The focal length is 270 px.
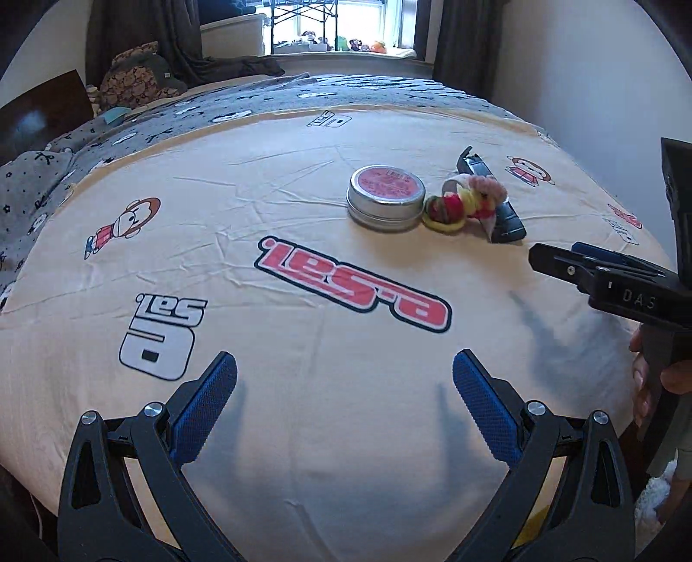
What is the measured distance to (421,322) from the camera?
15.7 centimetres

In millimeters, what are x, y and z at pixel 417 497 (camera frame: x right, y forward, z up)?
(33, 91, -104)

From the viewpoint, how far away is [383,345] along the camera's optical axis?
146 mm

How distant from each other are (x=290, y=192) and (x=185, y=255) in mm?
117

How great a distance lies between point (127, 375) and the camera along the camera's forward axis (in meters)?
0.119

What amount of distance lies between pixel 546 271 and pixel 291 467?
0.181 metres

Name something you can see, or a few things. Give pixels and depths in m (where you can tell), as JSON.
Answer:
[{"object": "pink lid", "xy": [386, 196], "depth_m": 0.200}, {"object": "grey patterned blanket", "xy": [216, 108], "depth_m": 0.533}, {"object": "cream bed cover", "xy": [302, 346], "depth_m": 0.144}, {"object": "opened black package", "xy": [497, 202], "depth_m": 0.195}, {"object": "white wall", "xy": [583, 65]}, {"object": "dark wooden headboard", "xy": [39, 108]}]

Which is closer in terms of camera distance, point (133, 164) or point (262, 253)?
point (262, 253)

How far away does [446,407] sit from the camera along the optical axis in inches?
4.78

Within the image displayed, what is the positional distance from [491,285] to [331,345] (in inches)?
4.90

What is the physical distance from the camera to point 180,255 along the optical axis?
7.52 inches

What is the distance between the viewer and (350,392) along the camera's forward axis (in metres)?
0.127

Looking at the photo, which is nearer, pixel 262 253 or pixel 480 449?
pixel 480 449

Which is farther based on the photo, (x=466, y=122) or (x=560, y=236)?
(x=466, y=122)

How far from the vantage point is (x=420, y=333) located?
15.1cm

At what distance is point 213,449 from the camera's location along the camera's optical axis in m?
0.101

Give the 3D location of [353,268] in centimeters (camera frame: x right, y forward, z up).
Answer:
(0.4, 18.4, 0.7)

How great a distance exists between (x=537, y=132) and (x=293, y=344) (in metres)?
0.769
